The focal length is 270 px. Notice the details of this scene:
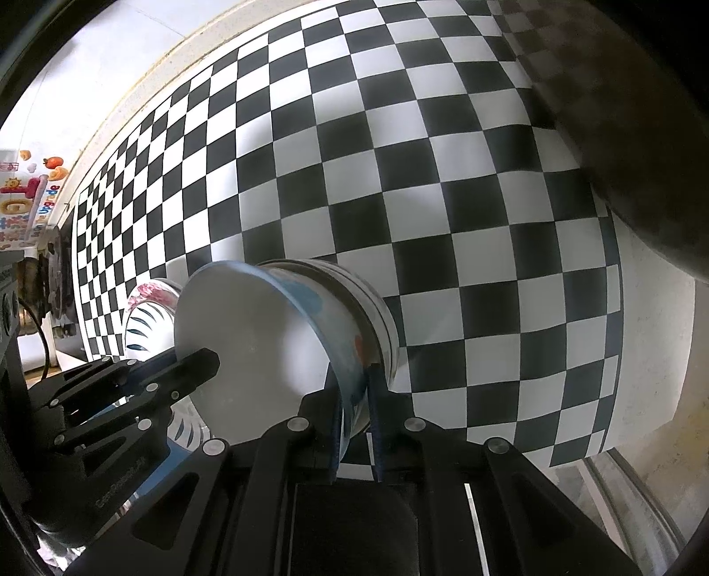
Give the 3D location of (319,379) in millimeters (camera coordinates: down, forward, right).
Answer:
(50, 167, -21)

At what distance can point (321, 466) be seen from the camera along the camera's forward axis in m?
0.063

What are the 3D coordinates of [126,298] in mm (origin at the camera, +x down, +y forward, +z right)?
(-3, 314, -348)

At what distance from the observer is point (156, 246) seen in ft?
0.905

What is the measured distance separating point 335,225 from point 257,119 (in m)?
0.147

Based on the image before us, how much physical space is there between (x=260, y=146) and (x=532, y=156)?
9.36 inches

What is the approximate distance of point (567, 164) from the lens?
0.143 metres

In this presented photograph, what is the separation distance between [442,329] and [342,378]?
0.120 m

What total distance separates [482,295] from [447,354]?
0.168ft

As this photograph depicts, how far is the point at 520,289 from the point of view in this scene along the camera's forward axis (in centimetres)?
17.2

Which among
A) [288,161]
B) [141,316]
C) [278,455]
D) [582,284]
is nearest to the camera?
[278,455]

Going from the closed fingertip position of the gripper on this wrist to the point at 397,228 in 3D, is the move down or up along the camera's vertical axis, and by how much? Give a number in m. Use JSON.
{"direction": "up", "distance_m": 0.089}

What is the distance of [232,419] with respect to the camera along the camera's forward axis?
5.81 inches

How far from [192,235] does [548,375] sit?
363mm

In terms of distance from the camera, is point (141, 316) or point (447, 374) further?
point (141, 316)

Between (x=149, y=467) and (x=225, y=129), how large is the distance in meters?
0.302

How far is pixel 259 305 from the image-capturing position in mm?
153

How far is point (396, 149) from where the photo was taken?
18.6 cm

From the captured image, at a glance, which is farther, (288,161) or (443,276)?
(288,161)

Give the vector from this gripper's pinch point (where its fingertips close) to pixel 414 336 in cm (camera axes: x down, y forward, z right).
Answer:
(-1.0, 7.1, 4.5)

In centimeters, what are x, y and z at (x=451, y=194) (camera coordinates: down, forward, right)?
(-7.7, 17.9, 7.2)

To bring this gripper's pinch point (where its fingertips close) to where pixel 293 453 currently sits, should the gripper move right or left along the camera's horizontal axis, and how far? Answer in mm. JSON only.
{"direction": "left", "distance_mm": 17}

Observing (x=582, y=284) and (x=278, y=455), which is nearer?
(x=278, y=455)

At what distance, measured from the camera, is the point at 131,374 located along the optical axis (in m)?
0.115

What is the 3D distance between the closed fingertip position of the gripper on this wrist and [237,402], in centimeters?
8.2

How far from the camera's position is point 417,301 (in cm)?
19.7

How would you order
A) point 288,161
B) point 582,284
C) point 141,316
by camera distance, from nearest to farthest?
1. point 582,284
2. point 288,161
3. point 141,316
